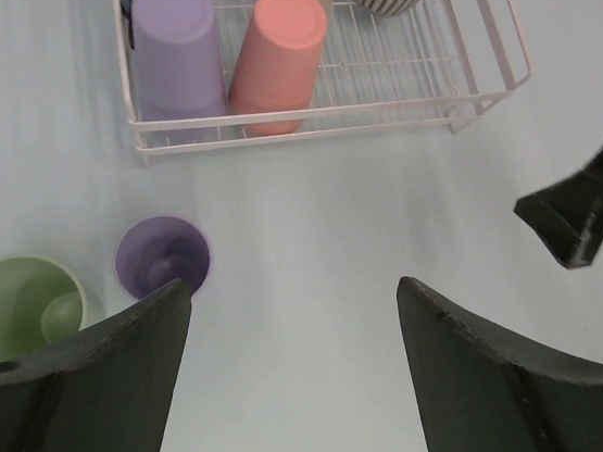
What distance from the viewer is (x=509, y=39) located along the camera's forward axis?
630 mm

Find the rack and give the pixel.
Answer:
(381, 110)

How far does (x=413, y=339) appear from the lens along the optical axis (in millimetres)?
131

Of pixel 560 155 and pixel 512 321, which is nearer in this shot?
pixel 512 321

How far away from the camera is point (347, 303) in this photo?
468 millimetres

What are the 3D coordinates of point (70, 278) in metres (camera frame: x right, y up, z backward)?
(-0.183, -0.042, -0.330)

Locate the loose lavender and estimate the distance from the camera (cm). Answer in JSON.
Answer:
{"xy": [162, 258], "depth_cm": 43.4}

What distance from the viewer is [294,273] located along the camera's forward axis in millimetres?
464

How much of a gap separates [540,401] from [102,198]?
0.453m

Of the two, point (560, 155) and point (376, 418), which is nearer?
point (376, 418)

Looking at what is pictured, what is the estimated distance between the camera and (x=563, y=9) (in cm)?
67.1

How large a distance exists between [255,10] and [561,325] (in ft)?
1.631

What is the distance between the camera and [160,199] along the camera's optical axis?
17.85 inches

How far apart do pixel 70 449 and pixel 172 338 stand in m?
0.057

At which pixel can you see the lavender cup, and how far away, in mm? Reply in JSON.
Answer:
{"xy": [176, 57], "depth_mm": 330}

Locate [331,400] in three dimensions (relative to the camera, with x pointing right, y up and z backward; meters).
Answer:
(0.032, -0.182, -0.437)

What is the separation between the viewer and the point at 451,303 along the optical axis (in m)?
0.113

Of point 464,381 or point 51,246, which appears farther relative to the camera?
point 51,246

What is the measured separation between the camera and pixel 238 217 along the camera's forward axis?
46.7cm

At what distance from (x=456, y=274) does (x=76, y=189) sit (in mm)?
436
